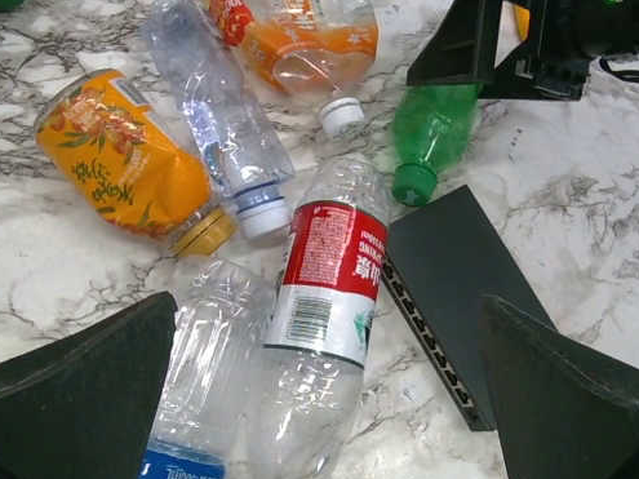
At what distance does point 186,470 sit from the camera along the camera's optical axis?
236 millimetres

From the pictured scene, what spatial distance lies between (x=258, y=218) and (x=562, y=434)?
25.1 cm

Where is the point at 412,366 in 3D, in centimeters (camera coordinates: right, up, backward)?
(6.6, -9.0, -35.6)

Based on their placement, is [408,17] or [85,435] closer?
[85,435]

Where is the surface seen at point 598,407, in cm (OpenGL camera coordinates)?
(4.3, -2.6, -7.5)

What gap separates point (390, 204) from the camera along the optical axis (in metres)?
0.392

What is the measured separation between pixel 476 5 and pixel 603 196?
272 millimetres

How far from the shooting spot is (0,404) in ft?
0.252

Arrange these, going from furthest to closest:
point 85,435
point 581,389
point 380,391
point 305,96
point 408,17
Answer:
1. point 408,17
2. point 305,96
3. point 380,391
4. point 85,435
5. point 581,389

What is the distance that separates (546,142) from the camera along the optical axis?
48.6cm

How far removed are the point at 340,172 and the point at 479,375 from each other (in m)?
0.169

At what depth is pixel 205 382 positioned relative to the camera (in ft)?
0.942

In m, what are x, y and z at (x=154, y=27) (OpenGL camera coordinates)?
(-0.110, 0.142, -0.344)

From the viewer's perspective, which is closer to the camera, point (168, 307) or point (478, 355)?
point (168, 307)

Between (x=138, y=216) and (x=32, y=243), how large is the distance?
0.066 meters

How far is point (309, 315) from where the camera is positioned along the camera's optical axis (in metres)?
0.280

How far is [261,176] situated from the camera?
31.8 centimetres

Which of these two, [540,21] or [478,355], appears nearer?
[540,21]

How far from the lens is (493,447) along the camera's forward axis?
1.170 feet

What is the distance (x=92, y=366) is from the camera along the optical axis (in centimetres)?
10.3

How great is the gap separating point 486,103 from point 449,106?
11.7 centimetres

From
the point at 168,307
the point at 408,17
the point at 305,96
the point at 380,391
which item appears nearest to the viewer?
the point at 168,307

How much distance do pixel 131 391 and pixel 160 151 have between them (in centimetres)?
18.6
